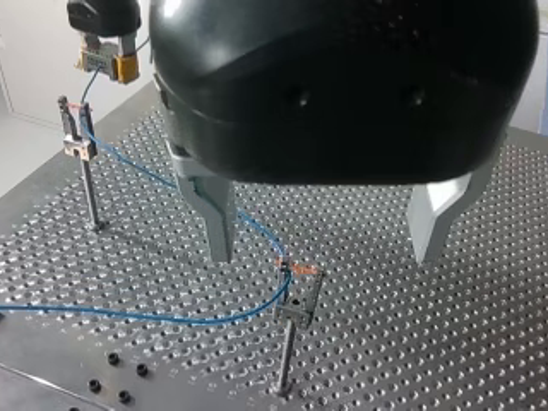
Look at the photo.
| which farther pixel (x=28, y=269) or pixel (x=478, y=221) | pixel (x=478, y=221) |
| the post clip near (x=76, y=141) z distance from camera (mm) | 553 |
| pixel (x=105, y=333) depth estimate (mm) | 519 |
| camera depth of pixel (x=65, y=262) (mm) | 587 |
